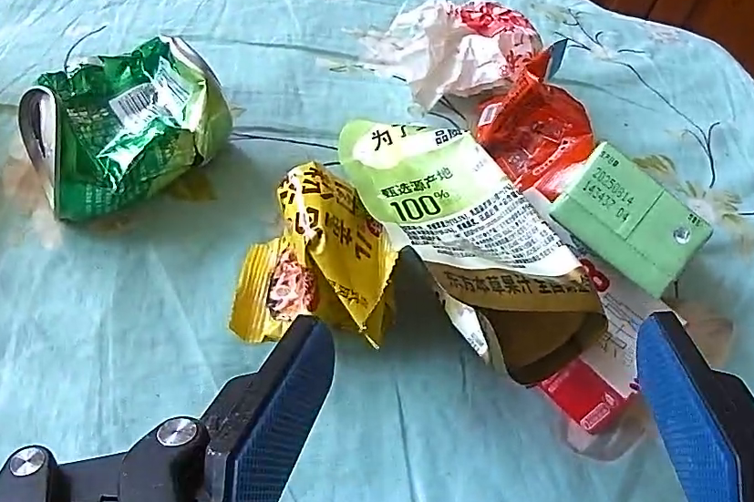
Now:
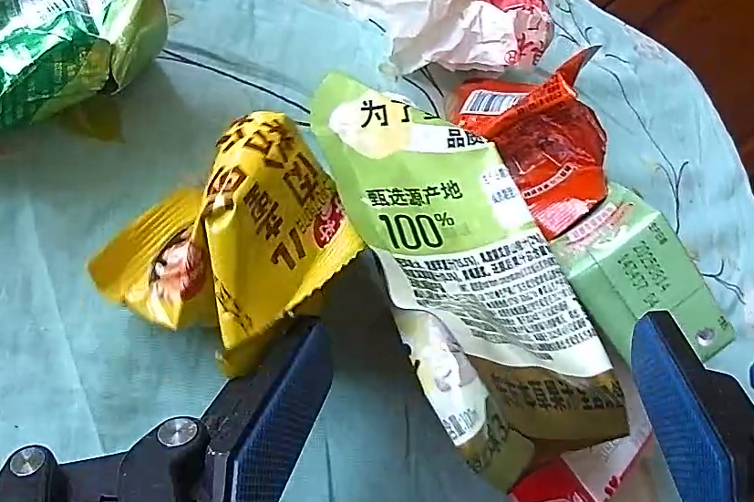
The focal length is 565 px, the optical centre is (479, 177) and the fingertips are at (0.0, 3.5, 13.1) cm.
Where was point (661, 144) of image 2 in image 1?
[688, 113]
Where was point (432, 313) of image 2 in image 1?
[435, 261]
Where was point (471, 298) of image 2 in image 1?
[464, 241]
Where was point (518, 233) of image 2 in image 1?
[495, 188]
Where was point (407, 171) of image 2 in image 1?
[411, 170]
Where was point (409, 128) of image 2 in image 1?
[408, 140]
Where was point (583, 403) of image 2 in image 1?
[555, 295]
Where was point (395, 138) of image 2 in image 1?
[399, 150]
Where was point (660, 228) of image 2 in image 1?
[609, 154]
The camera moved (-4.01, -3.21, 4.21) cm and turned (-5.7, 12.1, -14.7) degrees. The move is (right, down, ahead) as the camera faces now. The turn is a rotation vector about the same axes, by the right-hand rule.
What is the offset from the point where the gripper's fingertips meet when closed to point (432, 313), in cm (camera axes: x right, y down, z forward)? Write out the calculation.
Match in image 1: (435, 261)
Lens distortion: small
With the camera's turn undone = (435, 261) rotated by (5.7, -12.1, 14.7) degrees = (300, 177)
Shift in y = 177 - 313 = -136 px
Pixels from centre = 177 - 177 = 0 px
Depth = (focal length × move down - pixels from centre × move ahead) / shift = (565 × (-3.21) - 0 × 4.21) / (-136) = (-1813.65 - 0) / (-136) = -1813.65 / (-136) = 13.3 cm
Right of the camera = (x - centre x) × depth / focal length = (432 - 479) × 13.3 / 565 = -1.1 cm
Down from the camera = (y - centre y) × depth / focal length = (313 - 177) × 13.3 / 565 = 3.2 cm
Offset = (right, down, depth) - fingertips = (-1.1, 3.2, 13.3) - (0.0, 3.5, 13.1) = (-1.1, -0.3, 0.2) cm
Would closing now pinch that exact spot? yes
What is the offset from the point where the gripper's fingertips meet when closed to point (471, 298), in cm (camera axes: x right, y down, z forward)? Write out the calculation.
Match in image 1: (464, 241)
Lens distortion: small
With the camera's turn undone = (464, 241) rotated by (5.7, -12.1, 14.7) degrees = (335, 164)
Shift in x = 335 - 471 = -136 px
Pixels from centre = 335 - 479 = -144 px
Depth = (focal length × move right - pixels from centre × move ahead) / shift = (565 × (-4.01) - (-144) × 4.21) / (-136) = (-2265.65 - (-606.24)) / (-136) = -1659.41 / (-136) = 12.2 cm
Right of the camera = (x - centre x) × depth / focal length = (471 - 479) × 12.2 / 565 = -0.2 cm
Down from the camera = (y - centre y) × depth / focal length = (298 - 177) × 12.2 / 565 = 2.6 cm
Offset = (right, down, depth) - fingertips = (-0.2, 2.6, 12.2) - (0.0, 3.5, 13.1) = (-0.2, -0.9, -0.9) cm
Would closing now pinch that exact spot? maybe
